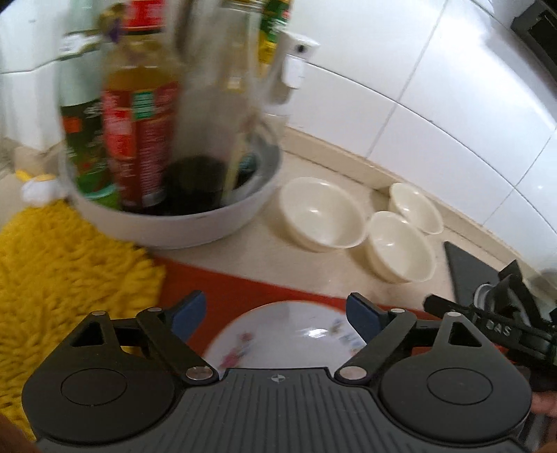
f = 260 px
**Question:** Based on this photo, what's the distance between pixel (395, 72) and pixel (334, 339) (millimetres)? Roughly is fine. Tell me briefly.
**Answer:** About 396 mm.

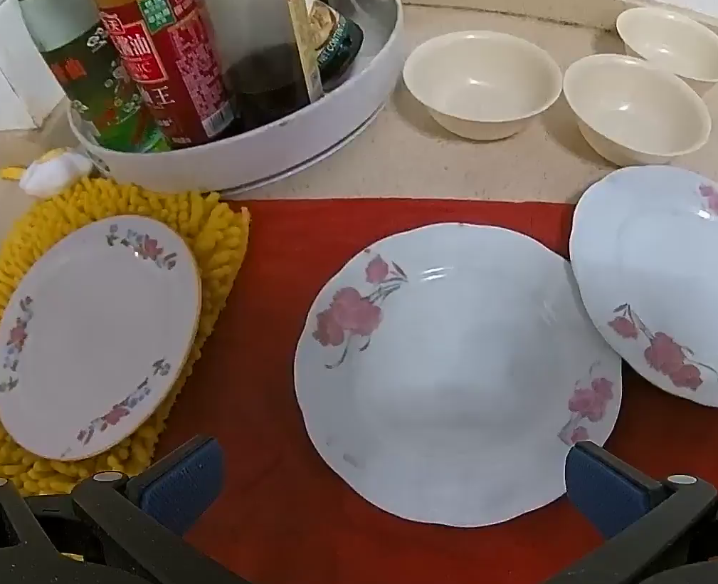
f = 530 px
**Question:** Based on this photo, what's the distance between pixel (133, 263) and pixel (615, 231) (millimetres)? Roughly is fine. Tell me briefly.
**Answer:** About 322 mm.

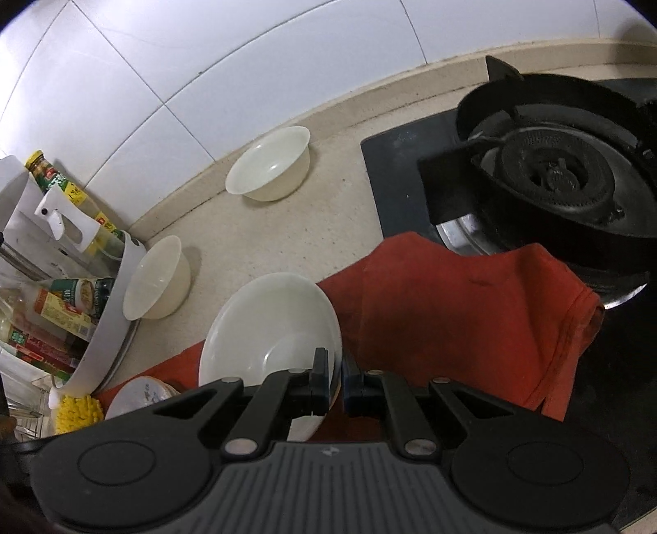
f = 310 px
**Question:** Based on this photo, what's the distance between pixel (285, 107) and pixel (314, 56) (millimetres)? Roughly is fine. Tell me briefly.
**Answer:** About 83 mm.

